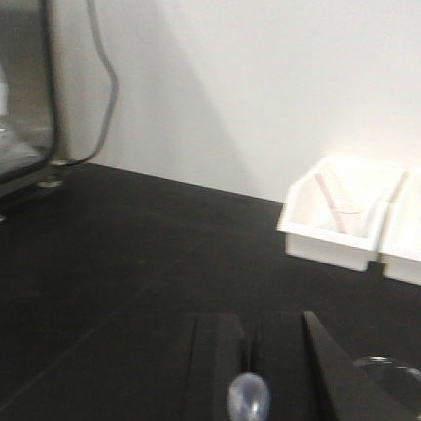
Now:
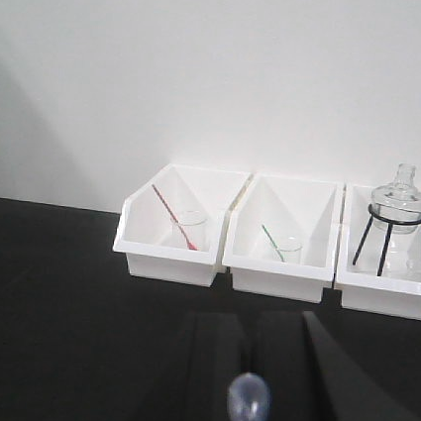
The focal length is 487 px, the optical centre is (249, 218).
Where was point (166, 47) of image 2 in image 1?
[337, 49]
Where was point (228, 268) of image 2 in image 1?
[381, 257]
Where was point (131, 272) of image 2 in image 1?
[289, 252]
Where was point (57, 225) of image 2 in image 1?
[220, 205]
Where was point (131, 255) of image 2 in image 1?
[294, 235]
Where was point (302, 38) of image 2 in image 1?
out of view
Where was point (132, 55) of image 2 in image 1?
[304, 57]
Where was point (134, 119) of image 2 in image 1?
[297, 114]
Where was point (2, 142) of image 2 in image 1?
[178, 130]
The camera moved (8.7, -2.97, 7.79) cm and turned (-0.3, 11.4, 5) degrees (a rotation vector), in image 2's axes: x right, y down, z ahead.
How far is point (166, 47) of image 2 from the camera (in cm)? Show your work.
Match in image 1: (337, 49)
Lens distortion: small
Without the rotation = (337, 49) rotated by (0.3, -11.4, -5) degrees = (224, 46)
Parallax in x = 224 - 166 = 58 px
Pixels from centre = 224 - 249 = -25 px
Depth = (focal length * move right - pixels from centre * move ahead) / parallax = (487 * 8.7 - (-25) * 7.79) / 58 = (4236.9 - (-194.75)) / 58 = 4431.65 / 58 = 76.4 cm
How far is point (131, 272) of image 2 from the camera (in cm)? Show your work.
Match in image 1: (289, 252)
Lens distortion: small
Without the rotation = (289, 252) rotated by (0.3, -11.4, -5) degrees = (195, 250)
Parallax in x = 195 - 131 = 64 px
Pixels from centre = 195 - 249 = -54 px
Depth = (focal length * move right - pixels from centre * move ahead) / parallax = (487 * 8.7 - (-54) * 7.79) / 64 = (4236.9 - (-420.66)) / 64 = 4657.56 / 64 = 72.8 cm
